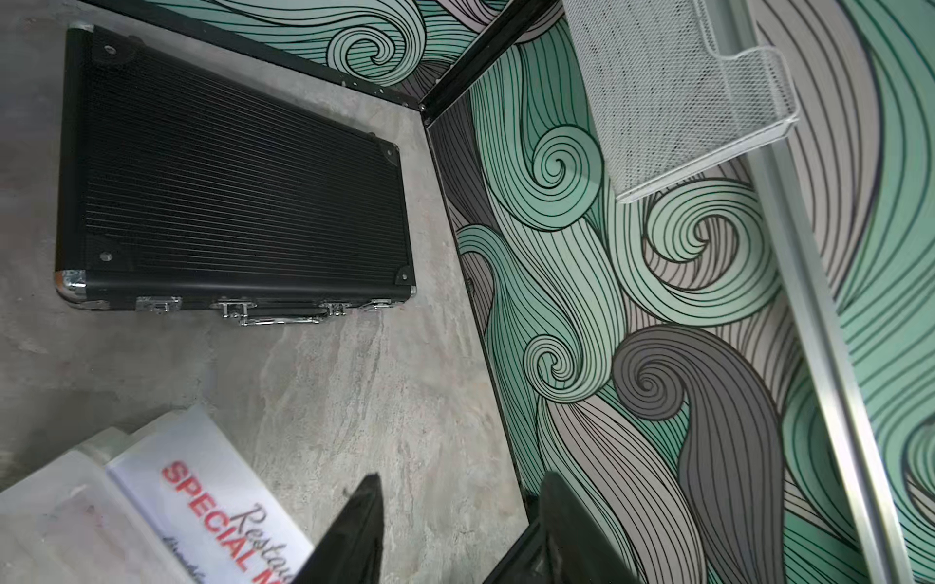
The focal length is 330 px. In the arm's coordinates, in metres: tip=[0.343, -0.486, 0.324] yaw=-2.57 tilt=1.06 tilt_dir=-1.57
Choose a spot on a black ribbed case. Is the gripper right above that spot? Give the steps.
Black ribbed case: pixel (225, 195)
Spot straight below the gripper: (231, 446)
Error right in the picture ≈ -0.057 m
Error up in the picture ≈ 0.198 m
Picture right, in the arm's axes = (cos(yaw), sin(yaw)) = (cos(-2.57), sin(-2.57)) = (-0.841, -0.541)
Picture up, in the arm's axes = (-sin(yaw), cos(yaw)) = (0.541, -0.841)
Move = error right · picture right + error up · picture up = -0.057 · (-0.841, -0.541) + 0.198 · (0.541, -0.841) = (0.155, -0.136) m
New position = tip + move = (0.343, -0.486) + (0.155, -0.136) = (0.498, -0.622) m
Distance to move = √(0.155² + (-0.136)²) = 0.206 m
Lined up (within 0.02 m)? 0.206 ≥ 0.02, so no
